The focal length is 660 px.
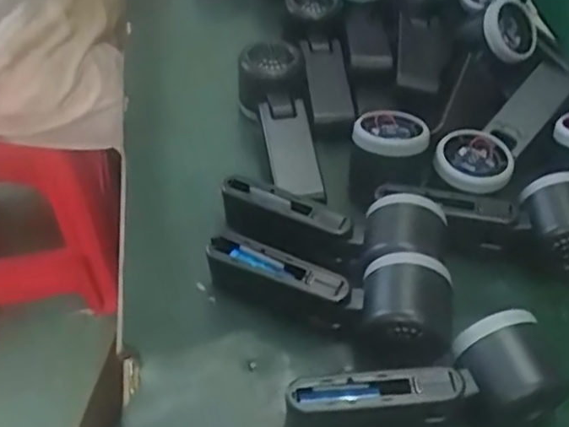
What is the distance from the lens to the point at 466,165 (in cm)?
49.8

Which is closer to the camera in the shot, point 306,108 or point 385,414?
point 385,414

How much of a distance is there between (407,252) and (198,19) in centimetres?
43.9

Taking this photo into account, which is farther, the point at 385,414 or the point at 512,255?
the point at 512,255

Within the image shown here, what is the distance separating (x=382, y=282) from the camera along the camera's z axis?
1.391ft

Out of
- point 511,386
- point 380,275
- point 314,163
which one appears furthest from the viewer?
point 314,163

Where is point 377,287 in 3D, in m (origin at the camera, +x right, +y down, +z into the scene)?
(0.060, 0.047, 0.422)

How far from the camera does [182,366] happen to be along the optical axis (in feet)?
1.426

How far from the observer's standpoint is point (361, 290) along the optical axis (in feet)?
1.401

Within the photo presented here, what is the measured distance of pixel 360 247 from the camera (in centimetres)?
46.2

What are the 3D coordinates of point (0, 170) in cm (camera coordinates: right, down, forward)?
(-43.4, -6.6, 101.2)

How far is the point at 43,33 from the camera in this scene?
894 mm

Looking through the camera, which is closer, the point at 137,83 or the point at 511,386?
the point at 511,386

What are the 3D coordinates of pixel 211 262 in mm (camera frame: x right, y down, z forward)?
(-50, 34, 454)

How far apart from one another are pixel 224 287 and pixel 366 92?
22.7 cm

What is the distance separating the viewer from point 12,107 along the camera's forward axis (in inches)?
37.43

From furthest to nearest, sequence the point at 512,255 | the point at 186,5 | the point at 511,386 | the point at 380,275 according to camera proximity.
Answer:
the point at 186,5 → the point at 512,255 → the point at 380,275 → the point at 511,386

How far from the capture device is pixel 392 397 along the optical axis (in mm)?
378

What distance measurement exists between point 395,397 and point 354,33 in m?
0.378

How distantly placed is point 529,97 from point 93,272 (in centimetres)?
84.9

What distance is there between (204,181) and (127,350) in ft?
0.542

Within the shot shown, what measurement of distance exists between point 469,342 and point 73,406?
96.6cm

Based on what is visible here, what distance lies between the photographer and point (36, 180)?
108.7 centimetres
